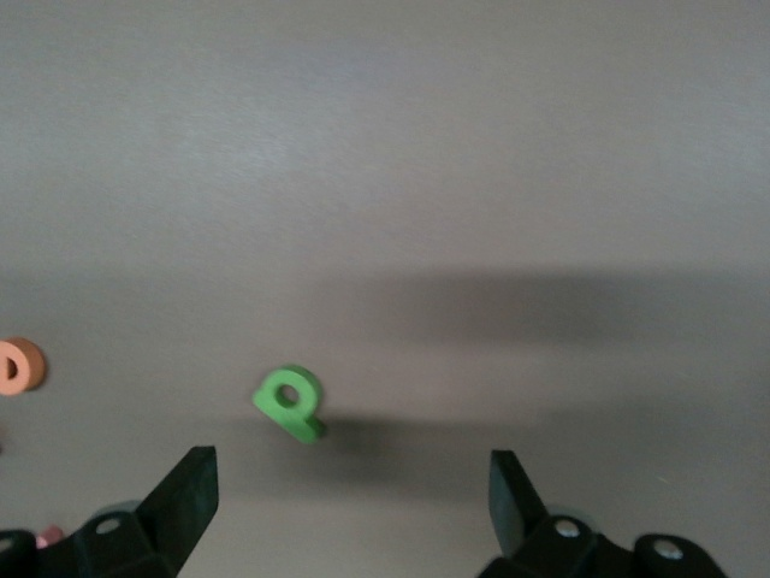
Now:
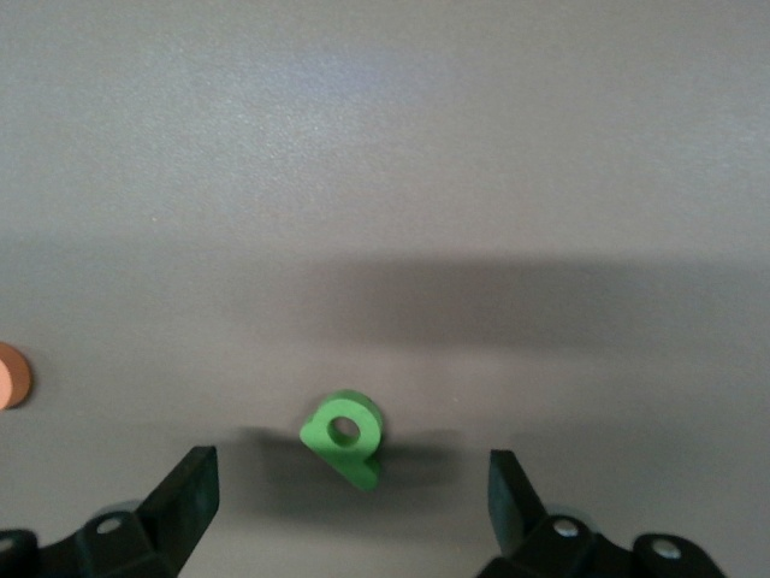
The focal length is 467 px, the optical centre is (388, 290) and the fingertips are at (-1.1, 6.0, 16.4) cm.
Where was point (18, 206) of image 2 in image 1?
[31, 231]
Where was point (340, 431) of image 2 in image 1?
[284, 396]
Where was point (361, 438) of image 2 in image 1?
[301, 401]
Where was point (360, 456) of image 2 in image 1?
[300, 416]
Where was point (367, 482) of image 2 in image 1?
[307, 436]
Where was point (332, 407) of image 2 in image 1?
[277, 377]
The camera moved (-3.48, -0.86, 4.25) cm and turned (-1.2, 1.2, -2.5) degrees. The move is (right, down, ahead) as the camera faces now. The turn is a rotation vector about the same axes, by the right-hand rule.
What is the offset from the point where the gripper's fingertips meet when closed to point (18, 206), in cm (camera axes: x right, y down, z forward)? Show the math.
Match in image 1: (31, 231)
Lens distortion: small
Without the rotation = (31, 231) rotated by (1.2, -1.2, 2.5) degrees = (17, 204)
Shift in y = 204 - 206 = -2 px, too small to triangulate
Depth by eye ~ 15.8 cm
Right of the camera ~ -12.7 cm
Down from the camera ~ -2.9 cm
From the fingertips = (right, down, depth) - fingertips = (-12.7, -2.9, 15.8) - (-1.1, 6.0, 16.4) = (-11.6, -8.9, -0.6) cm
Between the fingers? no
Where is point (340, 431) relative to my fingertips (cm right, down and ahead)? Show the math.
Match in image 1: (284, 396)
Lens distortion: small
Without the rotation = (284, 396) rotated by (1.2, -1.2, 2.5) degrees = (270, 381)
Shift in x = 270 - 340 = -70 px
Pixels from centre = 270 - 388 = -118 px
Depth = (focal length * move right - pixels from centre * move ahead) / shift = (467 * (-3.48) - (-118) * 4.25) / (-70) = (-1625.16 - (-501.5)) / (-70) = -1123.66 / (-70) = 16.1 cm
Right of the camera = (x - centre x) * depth / focal length = (340 - 388) * 16.1 / 467 = -1.7 cm
Down from the camera = (y - centre y) * depth / focal length = (431 - 290) * 16.1 / 467 = 4.9 cm
From the fingertips = (right, down, depth) - fingertips = (-1.7, 4.9, 16.1) - (-1.1, 6.0, 16.4) = (-0.6, -1.1, -0.3) cm
Between the fingers? maybe
